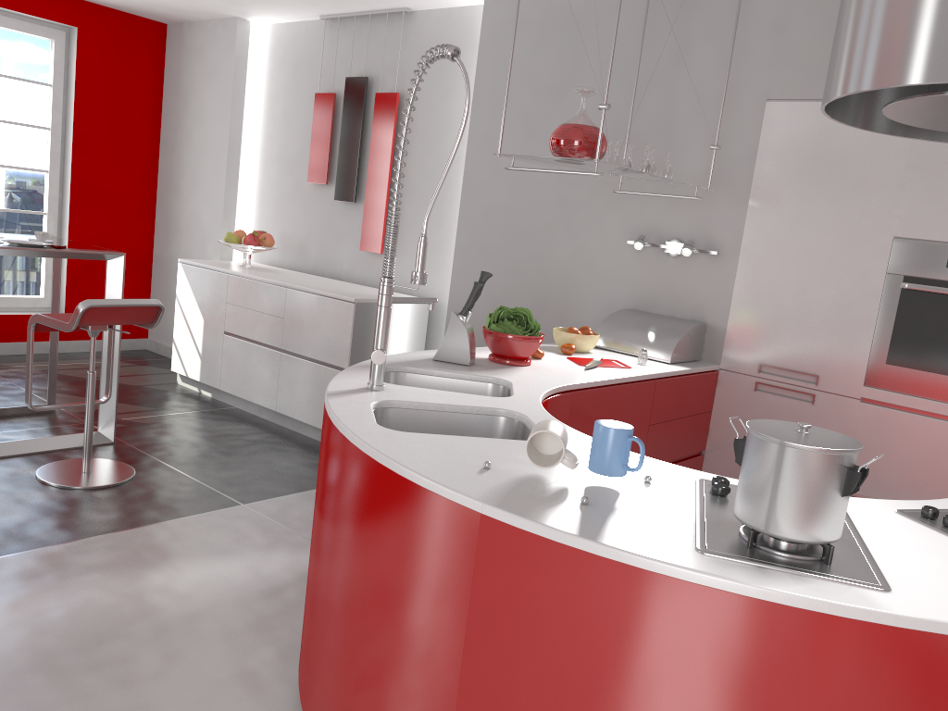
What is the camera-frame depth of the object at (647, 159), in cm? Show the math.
Edges: (653, 147), (645, 173)
Actual size parallel to the image plane ≈ 11.2 cm
Size in pixels = √((653 - 645)² + (173 - 147)²) = 27 px
Focal length ≈ 820 px
Depth = focal length · actual size / size in pixels = 820 · 11.2 / 27 = 340.1 cm
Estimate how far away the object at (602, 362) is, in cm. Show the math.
Edges: (570, 360), (628, 365)
Actual size parallel to the image plane ≈ 23.3 cm
Size in pixels = √((628 - 570)² + (365 - 360)²) = 58 px
Depth = focal length · actual size / size in pixels = 820 · 23.3 / 58 = 329.4 cm
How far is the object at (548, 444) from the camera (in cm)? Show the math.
Edges: (527, 455), (575, 455)
Actual size parallel to the image plane ≈ 9.9 cm
Size in pixels = 575 - 527 = 48 px
Depth = focal length · actual size / size in pixels = 820 · 9.9 / 48 = 169.1 cm
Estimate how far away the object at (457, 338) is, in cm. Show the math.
Edges: (454, 312), (454, 363)
Actual size parallel to the image plane ≈ 18.0 cm
Size in pixels = 363 - 312 = 51 px
Depth = focal length · actual size / size in pixels = 820 · 18.0 / 51 = 289.4 cm
